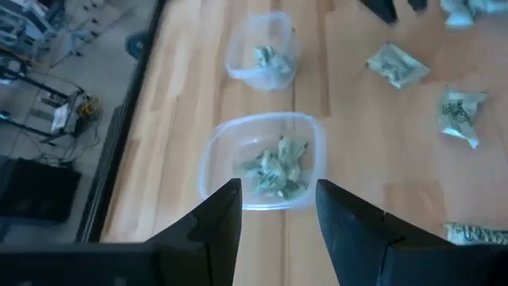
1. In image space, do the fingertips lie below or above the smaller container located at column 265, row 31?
In the photo, the fingertips are below the smaller container located at column 265, row 31.
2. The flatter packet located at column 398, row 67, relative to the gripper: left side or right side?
Easy: right.
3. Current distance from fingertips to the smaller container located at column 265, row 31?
About 34.6 centimeters straight-line.
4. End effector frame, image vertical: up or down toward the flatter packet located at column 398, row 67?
Needs to go up.
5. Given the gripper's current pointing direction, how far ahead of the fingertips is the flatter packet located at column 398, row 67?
About 17.2 centimeters, forward only.
